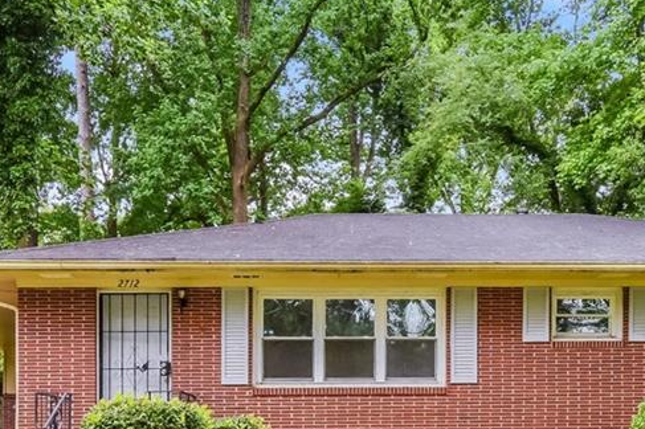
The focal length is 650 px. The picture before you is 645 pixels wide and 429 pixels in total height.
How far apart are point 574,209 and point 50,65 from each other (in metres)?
13.7

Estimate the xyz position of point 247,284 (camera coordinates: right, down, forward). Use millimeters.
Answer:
(-917, 903, 8285)

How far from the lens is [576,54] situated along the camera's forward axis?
16.2 m

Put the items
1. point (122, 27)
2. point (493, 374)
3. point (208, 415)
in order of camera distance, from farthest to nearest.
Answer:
point (122, 27)
point (493, 374)
point (208, 415)

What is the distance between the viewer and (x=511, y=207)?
18.7 m

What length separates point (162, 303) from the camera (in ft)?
28.4

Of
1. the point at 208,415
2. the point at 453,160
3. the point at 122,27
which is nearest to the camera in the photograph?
the point at 208,415

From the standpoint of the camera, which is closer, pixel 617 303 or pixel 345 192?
pixel 617 303

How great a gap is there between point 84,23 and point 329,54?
7.95 metres

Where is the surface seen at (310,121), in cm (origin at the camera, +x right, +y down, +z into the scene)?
(-27, -279, 2100)

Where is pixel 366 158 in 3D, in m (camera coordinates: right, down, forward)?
(1.59, -1.83, 22.69)

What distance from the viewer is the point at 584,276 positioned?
783 centimetres

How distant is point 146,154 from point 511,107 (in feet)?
31.1

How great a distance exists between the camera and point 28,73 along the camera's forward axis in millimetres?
16251

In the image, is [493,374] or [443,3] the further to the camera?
[443,3]

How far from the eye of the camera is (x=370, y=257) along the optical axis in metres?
7.90

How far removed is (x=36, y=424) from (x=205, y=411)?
2785mm

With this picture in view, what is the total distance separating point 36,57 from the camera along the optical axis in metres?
16.6

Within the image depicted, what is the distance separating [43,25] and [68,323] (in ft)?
34.0

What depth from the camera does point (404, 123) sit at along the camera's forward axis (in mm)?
20429

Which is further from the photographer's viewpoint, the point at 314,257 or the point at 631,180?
the point at 631,180

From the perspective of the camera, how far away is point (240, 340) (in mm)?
8216

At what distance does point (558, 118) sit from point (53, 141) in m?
12.8
